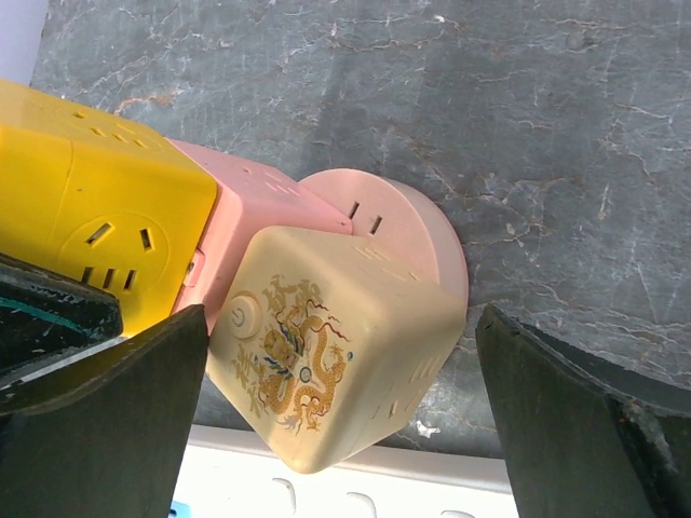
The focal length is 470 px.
How far would I have to move to get from the beige cube at x=334, y=345 to pixel x=358, y=117 in a straight line (millimetres)? Just the number.

140

What's the range from the camera to the beige cube at x=334, y=345 (millimetres)? Just the number.

121

Is it the case that pixel x=358, y=117 lies farther from the camera than pixel x=651, y=364? (yes/no)

Yes

What distance separates pixel x=672, y=77 from the camera (millimetres)? Just the number.

154

